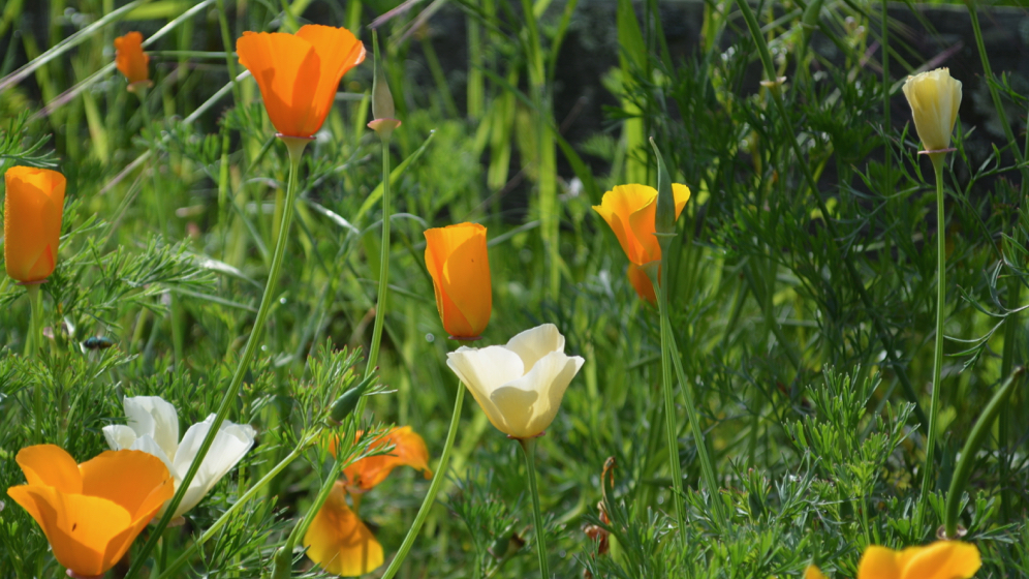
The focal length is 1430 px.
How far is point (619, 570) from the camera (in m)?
0.414
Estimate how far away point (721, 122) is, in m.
0.552
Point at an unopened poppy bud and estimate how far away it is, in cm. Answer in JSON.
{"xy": [934, 107], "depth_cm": 41.7}
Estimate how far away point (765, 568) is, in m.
0.391
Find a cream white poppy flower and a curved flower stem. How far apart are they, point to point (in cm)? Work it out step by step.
Cream white poppy flower: at (177, 451), depth ~ 44.3 cm
Curved flower stem: at (254, 336), depth ~ 41.4 cm
Offset in the image plane ~ 4.2 cm
Depth offset = 44.3 - 41.4 = 2.9 cm
Distance = sqrt(offset in the image plane**2 + depth offset**2) = sqrt(4.2**2 + 2.9**2) = 5.1 cm
